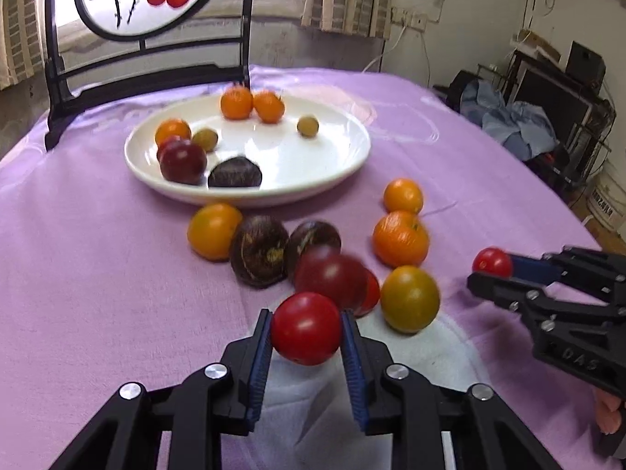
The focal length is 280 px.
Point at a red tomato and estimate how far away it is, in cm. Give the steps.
Location: (306, 329)
Opposite edges: (306, 291), (306, 365)
Apparent span = 365 − 291 = 74 px
True span ≈ 3.0 cm
Depth = focal length × true span / apparent span = 280 × 3.0 / 74 = 11.4 cm
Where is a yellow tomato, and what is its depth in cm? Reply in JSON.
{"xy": [410, 299], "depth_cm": 15.0}
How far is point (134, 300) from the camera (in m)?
0.158
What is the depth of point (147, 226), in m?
0.202
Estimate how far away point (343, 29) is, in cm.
72.0
